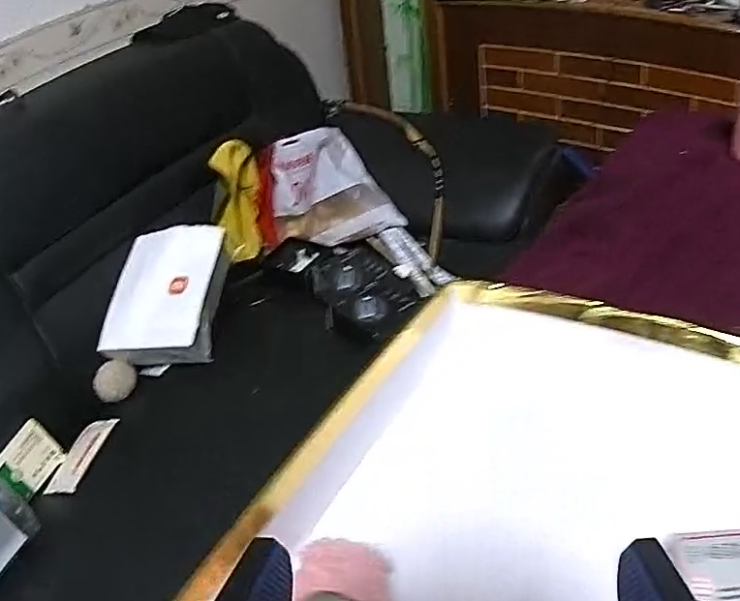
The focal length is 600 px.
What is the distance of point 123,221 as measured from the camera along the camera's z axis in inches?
38.47

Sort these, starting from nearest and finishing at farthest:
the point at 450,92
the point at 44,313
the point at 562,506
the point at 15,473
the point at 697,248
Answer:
the point at 562,506 < the point at 697,248 < the point at 15,473 < the point at 44,313 < the point at 450,92

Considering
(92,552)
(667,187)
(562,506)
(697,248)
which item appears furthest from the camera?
(92,552)

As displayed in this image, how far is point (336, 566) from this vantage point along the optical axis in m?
0.19

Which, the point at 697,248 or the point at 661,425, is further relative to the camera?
the point at 697,248

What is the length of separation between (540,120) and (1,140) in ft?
3.65

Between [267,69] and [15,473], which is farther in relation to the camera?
[267,69]

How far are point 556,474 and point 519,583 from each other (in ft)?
0.18

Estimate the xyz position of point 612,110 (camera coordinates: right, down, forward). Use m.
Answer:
(0.505, -0.427, 1.169)

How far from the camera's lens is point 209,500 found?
27.23 inches

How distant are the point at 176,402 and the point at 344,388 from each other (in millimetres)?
259

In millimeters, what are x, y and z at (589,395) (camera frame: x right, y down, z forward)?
(106, 45, 273)

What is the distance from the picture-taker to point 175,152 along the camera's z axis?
3.510ft

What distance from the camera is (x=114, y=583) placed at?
1.989 feet

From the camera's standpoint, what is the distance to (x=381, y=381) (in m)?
0.26

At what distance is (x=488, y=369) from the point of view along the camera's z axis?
0.30 m

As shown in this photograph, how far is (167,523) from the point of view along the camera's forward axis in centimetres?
67.1

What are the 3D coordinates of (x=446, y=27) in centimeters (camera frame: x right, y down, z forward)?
(16.1, -66.9, 133.5)

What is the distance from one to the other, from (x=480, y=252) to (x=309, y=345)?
0.37 meters

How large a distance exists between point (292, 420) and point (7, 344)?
1.516ft

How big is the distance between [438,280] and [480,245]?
0.15m

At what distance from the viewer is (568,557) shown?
0.670 ft

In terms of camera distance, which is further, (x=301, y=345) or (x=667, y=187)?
(x=301, y=345)
